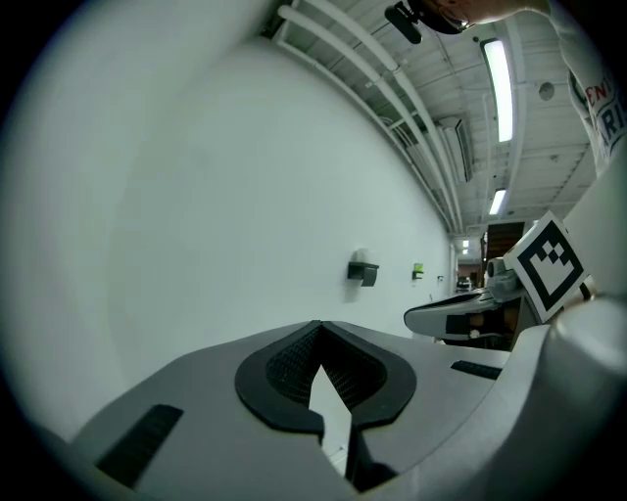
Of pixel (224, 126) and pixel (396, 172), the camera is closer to pixel (224, 126).
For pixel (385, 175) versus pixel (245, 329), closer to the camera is pixel (245, 329).
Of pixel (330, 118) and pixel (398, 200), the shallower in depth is pixel (330, 118).
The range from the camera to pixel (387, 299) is 114.6 cm.
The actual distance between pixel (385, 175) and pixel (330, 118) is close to 70.1 cm.
